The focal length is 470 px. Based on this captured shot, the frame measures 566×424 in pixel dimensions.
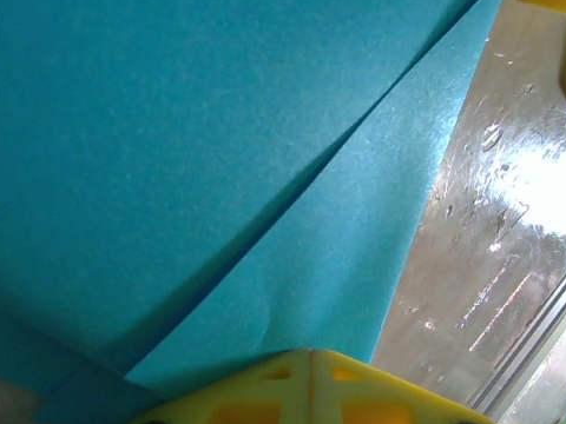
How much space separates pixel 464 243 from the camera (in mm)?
126

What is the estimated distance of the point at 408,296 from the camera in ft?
0.385

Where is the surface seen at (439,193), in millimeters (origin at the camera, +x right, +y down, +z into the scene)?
(36, -4, 105)

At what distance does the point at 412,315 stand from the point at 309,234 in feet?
0.197

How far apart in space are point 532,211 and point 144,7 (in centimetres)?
14.5

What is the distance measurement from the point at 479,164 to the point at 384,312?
4.3 centimetres

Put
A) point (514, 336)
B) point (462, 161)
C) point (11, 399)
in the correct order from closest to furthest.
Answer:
point (11, 399)
point (462, 161)
point (514, 336)

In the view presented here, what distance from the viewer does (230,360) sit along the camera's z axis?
7.9 cm

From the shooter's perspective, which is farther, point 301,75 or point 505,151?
point 505,151

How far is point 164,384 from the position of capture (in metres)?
0.072

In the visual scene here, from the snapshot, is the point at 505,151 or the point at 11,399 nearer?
the point at 11,399

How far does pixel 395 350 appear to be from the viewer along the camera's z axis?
0.127 metres

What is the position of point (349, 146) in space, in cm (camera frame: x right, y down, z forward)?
(1.1, -1.1, 7.5)

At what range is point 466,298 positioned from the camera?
14.6 centimetres

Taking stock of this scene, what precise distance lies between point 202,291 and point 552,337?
27.9 centimetres

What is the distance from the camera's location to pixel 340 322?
0.316ft

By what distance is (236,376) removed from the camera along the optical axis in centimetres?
8.0

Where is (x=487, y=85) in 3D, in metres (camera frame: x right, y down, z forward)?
(0.044, -0.027, 0.098)

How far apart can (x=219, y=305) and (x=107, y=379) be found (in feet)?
0.060

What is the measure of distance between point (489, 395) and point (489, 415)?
0.025m

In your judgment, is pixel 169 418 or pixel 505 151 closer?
pixel 169 418

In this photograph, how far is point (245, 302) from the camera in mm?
75

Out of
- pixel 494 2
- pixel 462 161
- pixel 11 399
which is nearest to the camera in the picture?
pixel 11 399
